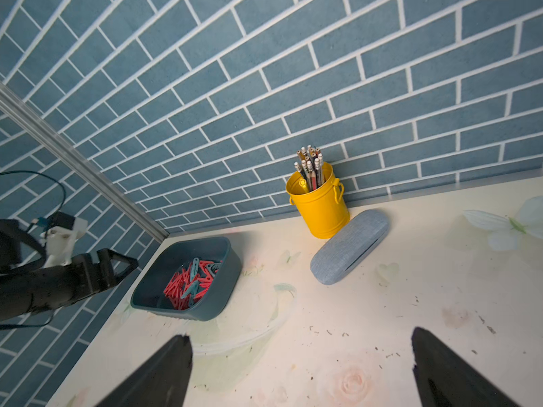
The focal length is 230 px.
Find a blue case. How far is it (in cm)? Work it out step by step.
Pixel: (349, 246)
Opposite edges: (316, 277), (384, 214)
Size in the image = √((384 - 316)² + (277 - 214)²) = 93 px
True size ≈ 15.9 cm
Distance from the camera = focal length × true size / size in the image = 230 × 15.9 / 93 = 39.3 cm
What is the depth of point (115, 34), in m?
0.407
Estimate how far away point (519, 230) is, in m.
0.333
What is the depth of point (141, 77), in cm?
45.1
